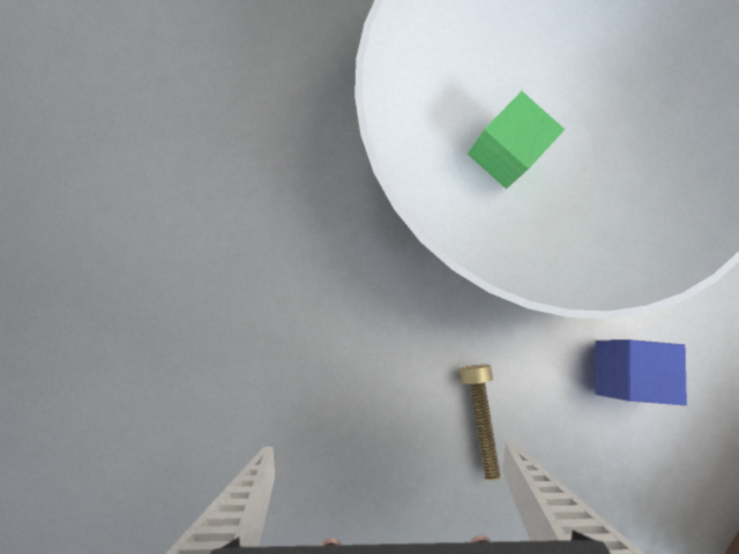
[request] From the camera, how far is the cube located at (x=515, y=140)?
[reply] 8.5 in
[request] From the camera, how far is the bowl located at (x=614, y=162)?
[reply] 9.7 in
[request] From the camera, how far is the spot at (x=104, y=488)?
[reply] 8.2 in
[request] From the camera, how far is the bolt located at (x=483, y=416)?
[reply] 8.5 in
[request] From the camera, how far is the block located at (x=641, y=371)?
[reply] 8.2 in
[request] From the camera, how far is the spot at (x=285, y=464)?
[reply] 8.5 in
